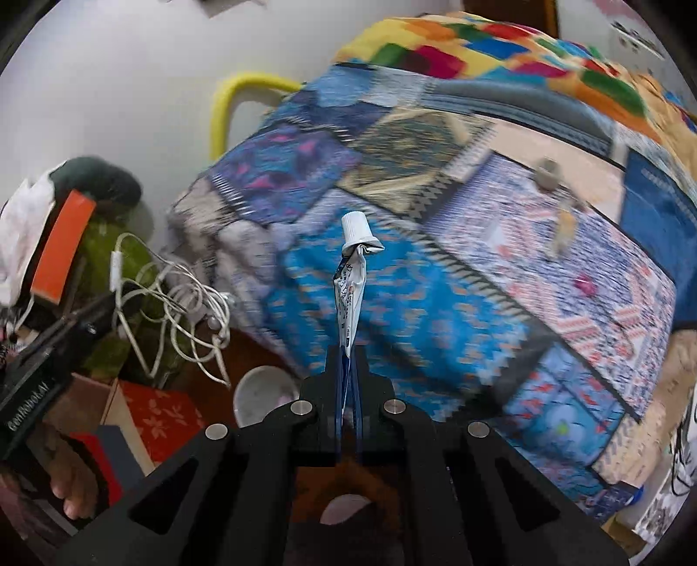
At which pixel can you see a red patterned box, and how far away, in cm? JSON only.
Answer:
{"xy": [161, 418], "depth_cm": 61.4}

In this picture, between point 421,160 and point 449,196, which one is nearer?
point 449,196

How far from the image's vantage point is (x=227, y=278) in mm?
374

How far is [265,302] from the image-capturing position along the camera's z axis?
348 millimetres

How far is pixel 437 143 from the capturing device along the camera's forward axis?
317 millimetres

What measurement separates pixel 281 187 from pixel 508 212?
30.3 cm

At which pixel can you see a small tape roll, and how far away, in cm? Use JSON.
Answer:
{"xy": [547, 174], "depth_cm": 20.9}

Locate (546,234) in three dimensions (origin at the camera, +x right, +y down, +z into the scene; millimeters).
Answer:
(210, -56, 210)

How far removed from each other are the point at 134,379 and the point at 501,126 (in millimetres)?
1307

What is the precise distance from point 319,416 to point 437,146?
362 millimetres

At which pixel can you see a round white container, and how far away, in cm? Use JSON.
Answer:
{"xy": [266, 392], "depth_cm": 67.1}

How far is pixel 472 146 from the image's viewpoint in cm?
28.7

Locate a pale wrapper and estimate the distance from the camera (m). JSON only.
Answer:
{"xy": [564, 222], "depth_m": 0.201}

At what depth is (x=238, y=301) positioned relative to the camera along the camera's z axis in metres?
0.39

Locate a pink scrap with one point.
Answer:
[582, 285]

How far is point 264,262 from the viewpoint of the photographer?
333 mm

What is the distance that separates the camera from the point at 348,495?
19.77 inches

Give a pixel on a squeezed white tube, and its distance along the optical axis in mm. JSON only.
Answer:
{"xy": [349, 292], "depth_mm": 127}

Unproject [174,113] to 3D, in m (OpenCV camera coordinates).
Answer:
(-0.656, -0.695, 0.744)

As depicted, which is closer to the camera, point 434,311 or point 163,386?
point 434,311

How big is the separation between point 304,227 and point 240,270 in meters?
0.11

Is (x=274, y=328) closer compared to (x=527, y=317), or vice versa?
(x=527, y=317)

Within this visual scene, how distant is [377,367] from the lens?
27.3cm
